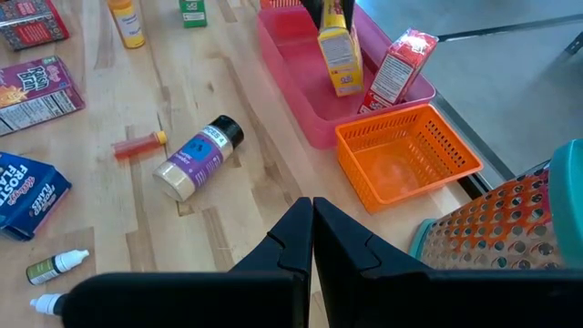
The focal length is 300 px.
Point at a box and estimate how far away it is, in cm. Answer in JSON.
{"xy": [39, 94], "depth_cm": 36.4}
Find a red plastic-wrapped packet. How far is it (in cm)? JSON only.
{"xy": [410, 51], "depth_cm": 35.1}
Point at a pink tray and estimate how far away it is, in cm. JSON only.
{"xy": [311, 110], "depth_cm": 36.2}
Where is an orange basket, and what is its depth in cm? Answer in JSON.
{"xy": [404, 154], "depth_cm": 42.3}
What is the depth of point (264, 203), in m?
0.357
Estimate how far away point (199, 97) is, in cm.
44.3
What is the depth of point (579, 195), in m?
0.171
